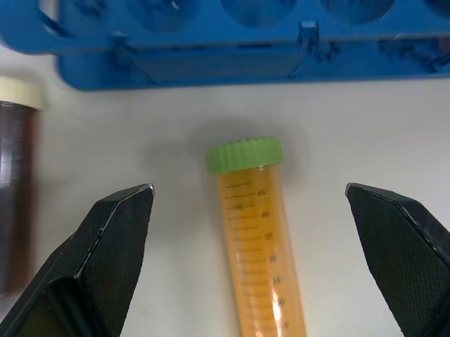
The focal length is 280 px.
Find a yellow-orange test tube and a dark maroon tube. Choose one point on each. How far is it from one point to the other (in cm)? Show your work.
Yellow-orange test tube: at (254, 242), depth ~ 11.9 cm
Dark maroon tube: at (15, 182), depth ~ 12.8 cm
Gap across the image ~ 11.2 cm
Depth gap = 12.8 - 11.9 = 0.9 cm
Total distance = sqrt(gap across the image**2 + depth gap**2) = sqrt(11.2**2 + 0.9**2) = 11.2 cm
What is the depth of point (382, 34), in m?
0.101
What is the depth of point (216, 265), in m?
0.136
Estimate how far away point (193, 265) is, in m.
0.136
